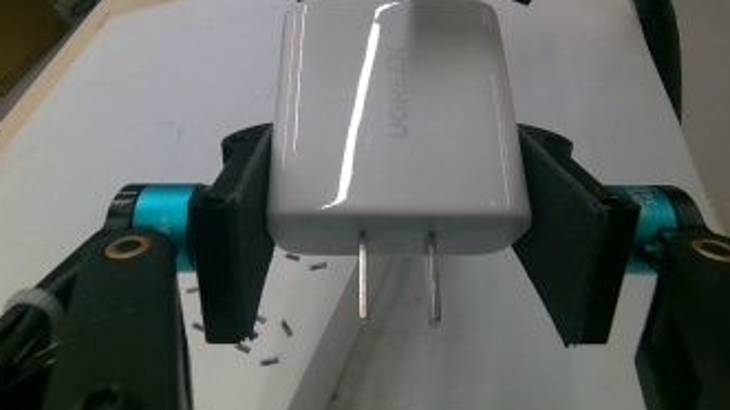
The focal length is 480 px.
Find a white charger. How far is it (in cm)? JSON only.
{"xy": [398, 168], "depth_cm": 7.5}
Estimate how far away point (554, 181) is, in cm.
7.1
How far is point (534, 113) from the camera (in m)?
0.258
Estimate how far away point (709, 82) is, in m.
0.985
